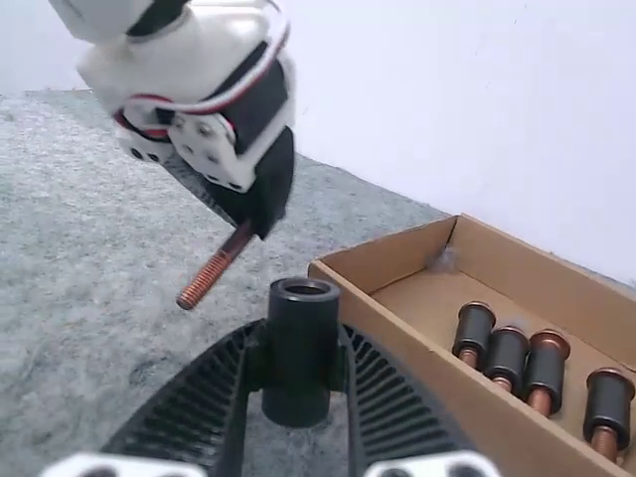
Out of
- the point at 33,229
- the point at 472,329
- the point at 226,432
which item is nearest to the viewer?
the point at 226,432

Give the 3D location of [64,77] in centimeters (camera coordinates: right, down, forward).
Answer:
(-45.4, -27.9, 77.3)

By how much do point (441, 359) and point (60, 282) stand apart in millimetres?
198

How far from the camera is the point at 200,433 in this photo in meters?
0.081

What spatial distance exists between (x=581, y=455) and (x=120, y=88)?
190mm

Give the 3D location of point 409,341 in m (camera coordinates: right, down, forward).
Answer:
(0.034, 0.042, 0.186)

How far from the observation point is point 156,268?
267 mm

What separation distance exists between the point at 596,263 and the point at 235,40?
1.291 feet

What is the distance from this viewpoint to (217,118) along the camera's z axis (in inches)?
5.54

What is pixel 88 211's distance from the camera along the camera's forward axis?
1.033ft

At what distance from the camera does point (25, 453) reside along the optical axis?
152mm

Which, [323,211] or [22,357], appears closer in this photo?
[22,357]

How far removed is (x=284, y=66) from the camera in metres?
0.153

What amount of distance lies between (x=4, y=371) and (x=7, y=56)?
90.5 cm

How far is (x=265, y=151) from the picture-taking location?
16.1 centimetres

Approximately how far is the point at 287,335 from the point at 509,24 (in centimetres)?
39.4

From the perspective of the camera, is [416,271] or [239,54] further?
[416,271]

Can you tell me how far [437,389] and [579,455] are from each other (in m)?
0.052

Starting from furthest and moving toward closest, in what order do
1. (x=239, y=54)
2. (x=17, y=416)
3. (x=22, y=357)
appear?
(x=22, y=357)
(x=17, y=416)
(x=239, y=54)

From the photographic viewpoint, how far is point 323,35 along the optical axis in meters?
0.497

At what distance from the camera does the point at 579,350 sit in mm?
274

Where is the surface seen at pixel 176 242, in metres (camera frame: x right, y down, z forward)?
(-0.101, 0.003, 0.299)

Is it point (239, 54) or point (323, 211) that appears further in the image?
point (323, 211)
